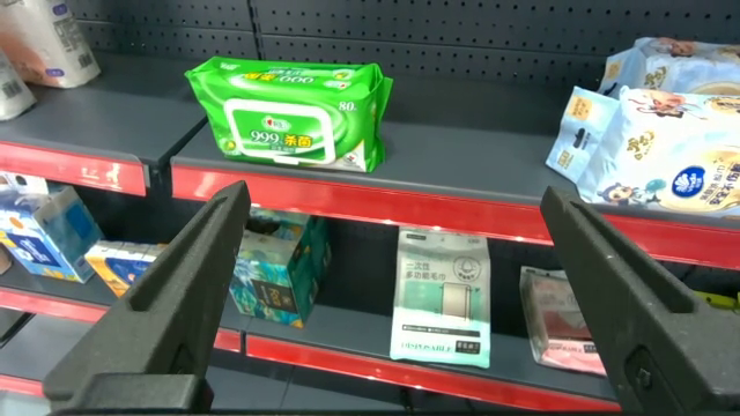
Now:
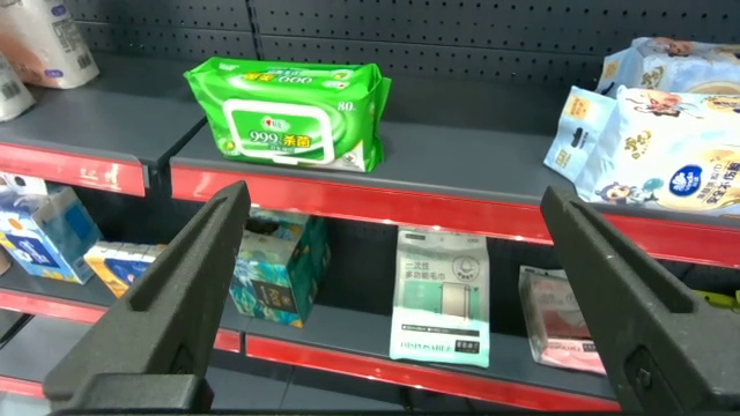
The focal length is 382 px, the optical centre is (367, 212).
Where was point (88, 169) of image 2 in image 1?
[89, 168]
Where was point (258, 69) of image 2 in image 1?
[259, 69]
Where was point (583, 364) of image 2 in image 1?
[583, 365]
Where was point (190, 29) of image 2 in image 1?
[191, 28]
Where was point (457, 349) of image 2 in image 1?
[457, 350]
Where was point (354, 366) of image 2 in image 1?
[354, 366]
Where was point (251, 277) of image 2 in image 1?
[252, 277]
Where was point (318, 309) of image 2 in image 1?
[319, 309]
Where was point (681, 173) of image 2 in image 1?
[684, 175]
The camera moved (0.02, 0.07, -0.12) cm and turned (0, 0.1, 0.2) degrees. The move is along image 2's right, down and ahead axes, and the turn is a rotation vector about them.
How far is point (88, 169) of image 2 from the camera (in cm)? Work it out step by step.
Match in image 1: (89, 168)
Lens distortion: small
With the camera's turn undone = (89, 168) rotated by (0, -0.1, -0.2) degrees = (88, 169)
Shift in x = 88 - 88 = 0 px, too small to triangulate
Depth ≈ 48.5 cm
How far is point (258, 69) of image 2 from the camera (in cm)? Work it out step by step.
Match in image 1: (259, 69)
Lens distortion: small
With the camera's turn undone = (259, 69) rotated by (0, -0.1, -0.2) degrees = (258, 69)
Shift in x = 258 - 258 = 0 px, too small to triangulate
Depth ≈ 40.9 cm
